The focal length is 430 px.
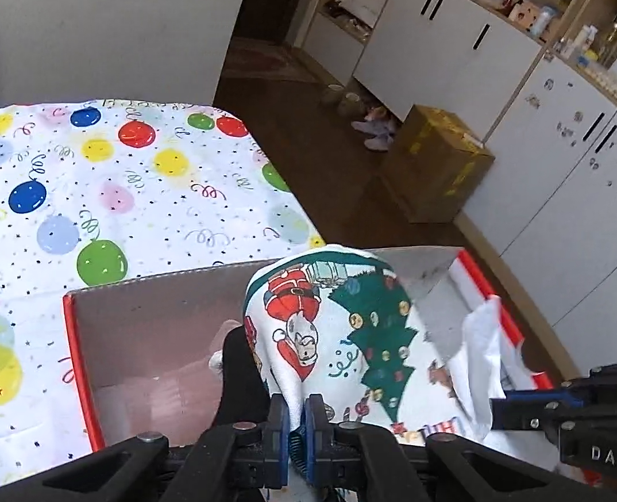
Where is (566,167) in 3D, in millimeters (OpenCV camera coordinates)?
(1059, -373, 1524)

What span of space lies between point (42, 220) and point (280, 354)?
297 millimetres

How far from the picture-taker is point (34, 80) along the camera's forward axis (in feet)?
3.135

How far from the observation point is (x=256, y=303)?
171mm

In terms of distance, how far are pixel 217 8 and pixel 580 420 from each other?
4.204 ft

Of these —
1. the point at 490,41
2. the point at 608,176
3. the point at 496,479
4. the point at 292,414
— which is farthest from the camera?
the point at 490,41

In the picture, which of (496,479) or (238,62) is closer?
(496,479)

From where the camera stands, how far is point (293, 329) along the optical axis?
0.167 meters

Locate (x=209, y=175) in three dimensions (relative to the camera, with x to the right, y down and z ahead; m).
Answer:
(-0.105, -0.083, 0.451)

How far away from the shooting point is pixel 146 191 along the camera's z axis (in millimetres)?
403

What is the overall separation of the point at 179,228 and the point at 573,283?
1.703 metres

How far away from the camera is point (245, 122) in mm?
2046

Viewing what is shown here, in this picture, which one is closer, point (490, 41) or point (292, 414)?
point (292, 414)

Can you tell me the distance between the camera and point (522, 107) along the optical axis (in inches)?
65.19

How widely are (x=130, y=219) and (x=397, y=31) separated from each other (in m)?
2.277

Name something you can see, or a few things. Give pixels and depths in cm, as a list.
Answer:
- open red box (76, 356): 16.5 cm
- balloon-print tablecloth (70, 177): 37.7 cm

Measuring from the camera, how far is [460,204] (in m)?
1.967

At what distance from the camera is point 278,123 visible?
2.152m
